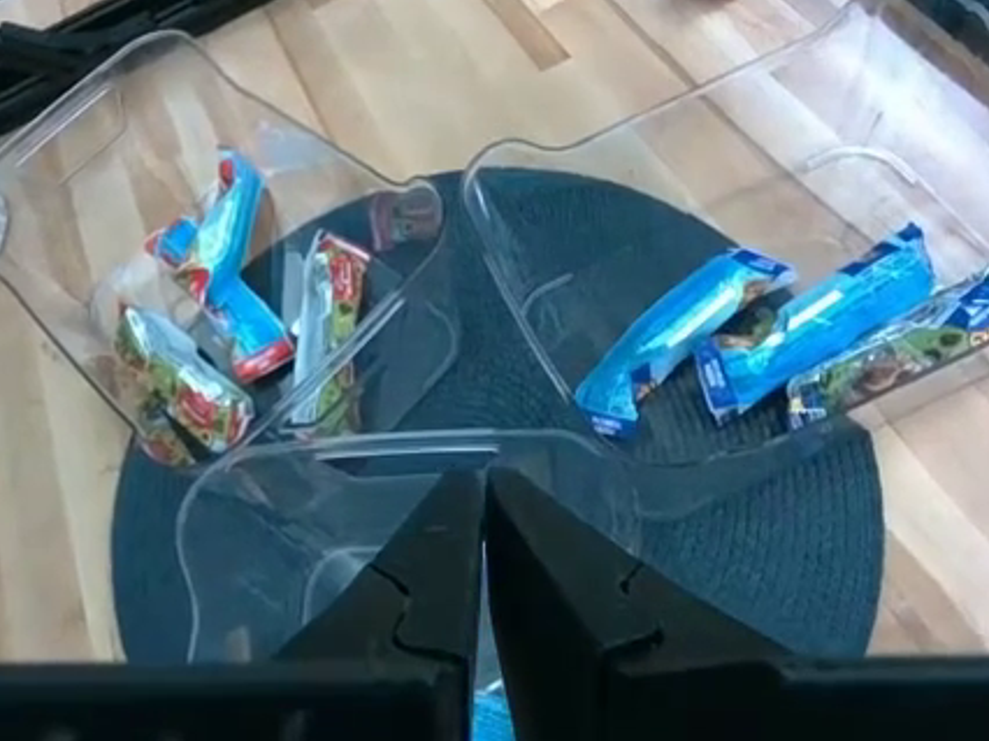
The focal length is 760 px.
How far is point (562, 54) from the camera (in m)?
0.499
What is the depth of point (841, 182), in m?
0.409
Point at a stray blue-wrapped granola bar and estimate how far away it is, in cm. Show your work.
Position in the image: (980, 310)
Opposite edges: (900, 320), (925, 369)
Span in the image = √((925 - 900)² + (369 - 320)²) = 55 px
Real span ≈ 2.6 cm
Depth = focal length · real span / span in the image = 760 · 2.6 / 55 = 35.9 cm
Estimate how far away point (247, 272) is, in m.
0.465
